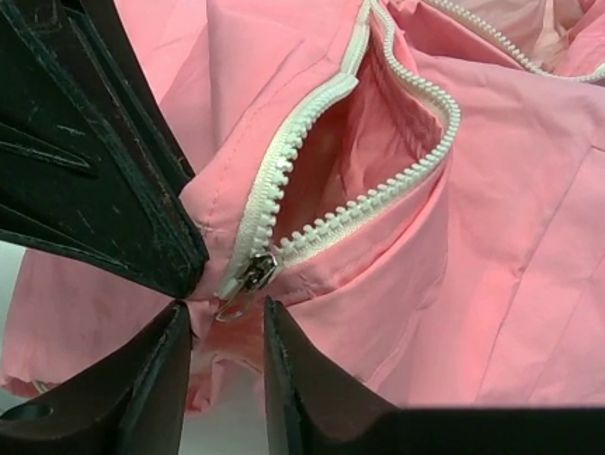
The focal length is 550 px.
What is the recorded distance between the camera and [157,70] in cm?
37.0

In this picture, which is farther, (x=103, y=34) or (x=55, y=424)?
(x=103, y=34)

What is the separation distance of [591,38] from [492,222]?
0.566ft

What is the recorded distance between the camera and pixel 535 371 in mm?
287

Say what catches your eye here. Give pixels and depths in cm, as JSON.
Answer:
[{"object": "jacket", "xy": [503, 188], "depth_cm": 30.4}, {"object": "slider", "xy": [258, 275], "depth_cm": 14.0}, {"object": "zipper", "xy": [295, 141], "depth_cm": 14.4}]

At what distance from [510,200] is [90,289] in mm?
230

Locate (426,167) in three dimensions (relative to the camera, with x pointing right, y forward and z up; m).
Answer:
(0.035, 0.165, 0.017)

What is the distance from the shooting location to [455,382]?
0.943 feet

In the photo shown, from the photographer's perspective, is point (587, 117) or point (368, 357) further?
point (587, 117)

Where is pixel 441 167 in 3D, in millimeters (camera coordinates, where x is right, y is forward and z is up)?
(42, 174, 18)

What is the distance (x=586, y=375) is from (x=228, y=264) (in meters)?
0.231

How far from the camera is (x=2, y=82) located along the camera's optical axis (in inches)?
4.69

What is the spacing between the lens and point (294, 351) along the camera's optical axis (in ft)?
0.343

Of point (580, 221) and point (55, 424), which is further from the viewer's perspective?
point (580, 221)

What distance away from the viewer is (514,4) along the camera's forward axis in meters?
0.378

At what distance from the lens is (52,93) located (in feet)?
0.385

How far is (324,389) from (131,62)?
3.72 inches

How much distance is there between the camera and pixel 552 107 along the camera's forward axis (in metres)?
0.307
